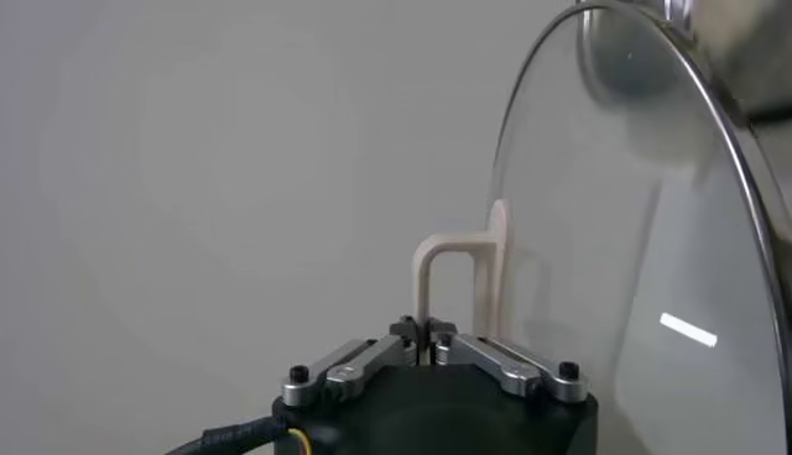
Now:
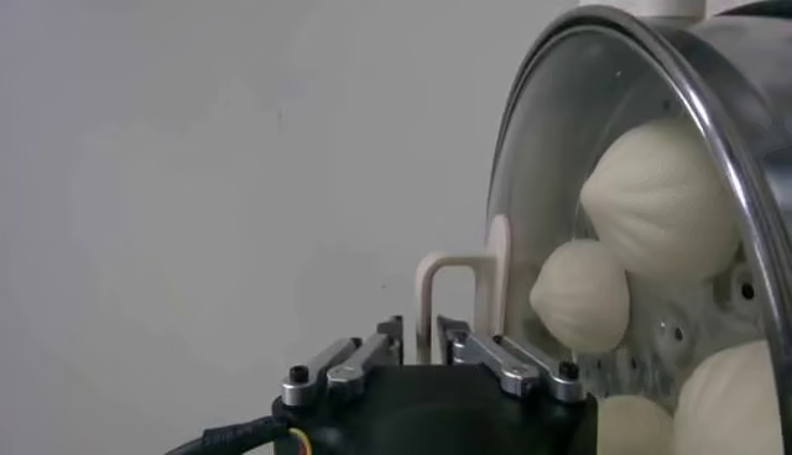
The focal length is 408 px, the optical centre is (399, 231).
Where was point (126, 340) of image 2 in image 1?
[171, 93]
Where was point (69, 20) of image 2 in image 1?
out of view
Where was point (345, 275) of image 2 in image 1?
[401, 38]
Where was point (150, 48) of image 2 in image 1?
out of view
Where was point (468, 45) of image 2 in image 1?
out of view
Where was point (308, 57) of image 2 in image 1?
out of view
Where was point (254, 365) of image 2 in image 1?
[298, 131]
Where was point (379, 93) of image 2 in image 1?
out of view
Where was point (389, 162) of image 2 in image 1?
out of view
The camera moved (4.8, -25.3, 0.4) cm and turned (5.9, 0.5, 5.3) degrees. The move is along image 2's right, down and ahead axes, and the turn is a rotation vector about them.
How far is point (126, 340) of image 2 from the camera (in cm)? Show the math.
Same point in image 1: (171, 93)
Lens distortion: small
Without the rotation = (171, 93) rotated by (-5.9, -0.5, -5.3) degrees = (163, 159)
Shift in y = 159 - 340 = -181 px
Pixels from centre = 159 - 231 = -72 px
Depth = (focal length * move down - pixels from centre * move ahead) / shift = (408 * (-25.3) - (-72) * 0.4) / (-181) = (-10322.4 - (-28.8)) / (-181) = -10293.6 / (-181) = 56.9 cm
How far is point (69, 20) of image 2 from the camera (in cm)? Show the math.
Same point in image 1: out of view, so can't triangulate
Depth ~ 50.0 cm
